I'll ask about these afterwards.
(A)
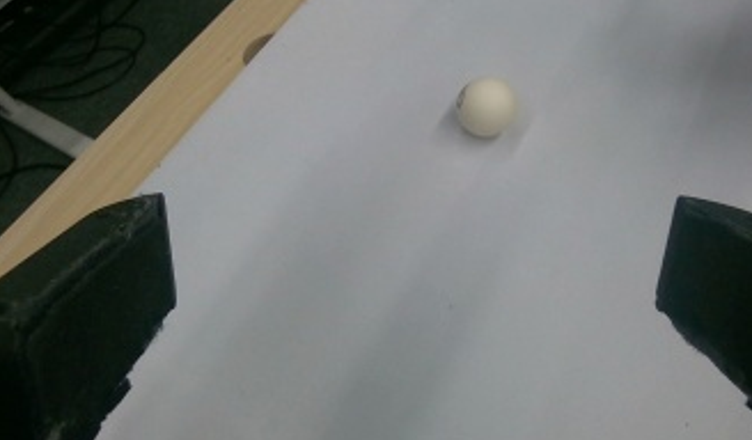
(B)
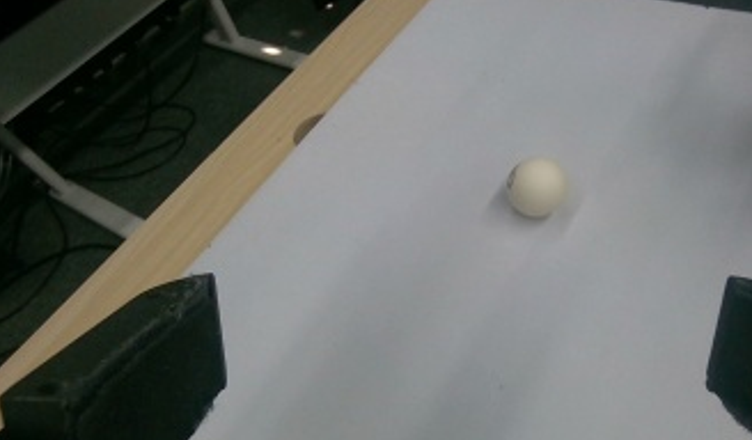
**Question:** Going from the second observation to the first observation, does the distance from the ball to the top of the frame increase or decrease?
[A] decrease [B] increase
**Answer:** A

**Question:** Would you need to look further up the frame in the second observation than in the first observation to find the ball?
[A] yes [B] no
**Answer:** B

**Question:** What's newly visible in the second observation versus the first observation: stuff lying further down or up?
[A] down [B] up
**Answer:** B

